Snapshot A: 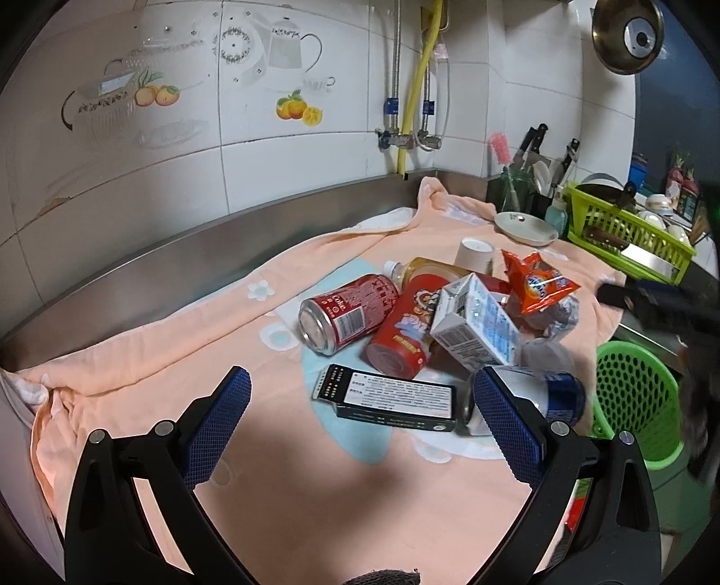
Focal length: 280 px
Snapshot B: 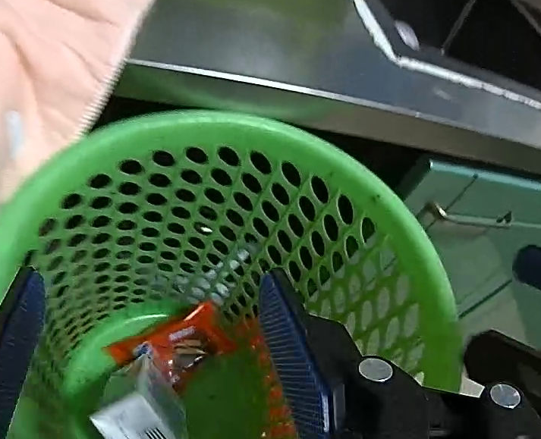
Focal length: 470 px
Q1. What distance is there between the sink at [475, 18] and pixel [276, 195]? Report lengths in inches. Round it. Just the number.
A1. 16

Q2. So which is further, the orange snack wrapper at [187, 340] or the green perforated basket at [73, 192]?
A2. orange snack wrapper

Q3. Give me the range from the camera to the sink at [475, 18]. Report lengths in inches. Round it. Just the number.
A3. 21

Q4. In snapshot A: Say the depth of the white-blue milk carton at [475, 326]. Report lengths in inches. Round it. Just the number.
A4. 9

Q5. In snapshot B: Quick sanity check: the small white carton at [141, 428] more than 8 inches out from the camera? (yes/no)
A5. yes

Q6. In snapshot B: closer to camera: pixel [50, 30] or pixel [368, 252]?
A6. pixel [50, 30]

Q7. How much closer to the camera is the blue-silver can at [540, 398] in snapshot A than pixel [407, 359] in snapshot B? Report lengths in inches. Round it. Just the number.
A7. 4

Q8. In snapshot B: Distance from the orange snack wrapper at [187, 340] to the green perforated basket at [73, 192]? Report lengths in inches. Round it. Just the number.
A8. 9

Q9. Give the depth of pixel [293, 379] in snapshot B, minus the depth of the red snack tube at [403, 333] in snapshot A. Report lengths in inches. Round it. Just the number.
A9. -6

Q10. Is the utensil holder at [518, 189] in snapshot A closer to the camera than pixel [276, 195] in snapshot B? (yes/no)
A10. no

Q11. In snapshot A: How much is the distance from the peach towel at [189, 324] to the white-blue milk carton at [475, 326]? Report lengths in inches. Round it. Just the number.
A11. 13

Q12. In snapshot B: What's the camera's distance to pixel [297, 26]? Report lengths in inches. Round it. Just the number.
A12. 14

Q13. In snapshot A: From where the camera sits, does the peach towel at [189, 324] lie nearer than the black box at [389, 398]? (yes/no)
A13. no

